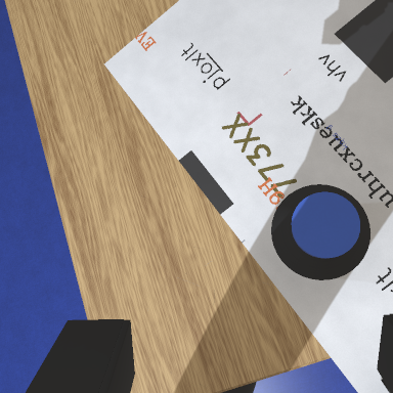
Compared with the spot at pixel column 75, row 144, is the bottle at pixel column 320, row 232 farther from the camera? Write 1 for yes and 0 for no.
0
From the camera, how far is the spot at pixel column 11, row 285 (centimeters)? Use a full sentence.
Measured from the camera, the spot at pixel column 11, row 285 is 139.1 cm away.
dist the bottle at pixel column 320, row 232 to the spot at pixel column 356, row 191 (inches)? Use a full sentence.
As the crow flies, the bottle at pixel column 320, row 232 to the spot at pixel column 356, row 191 is 5.6 in.
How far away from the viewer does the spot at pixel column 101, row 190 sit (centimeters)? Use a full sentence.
The range from the camera to the spot at pixel column 101, row 190 is 35.2 cm.
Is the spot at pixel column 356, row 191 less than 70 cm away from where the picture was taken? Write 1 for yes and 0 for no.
1
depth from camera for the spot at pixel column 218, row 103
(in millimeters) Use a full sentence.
The spot at pixel column 218, row 103 lies at roughly 337 mm from the camera.
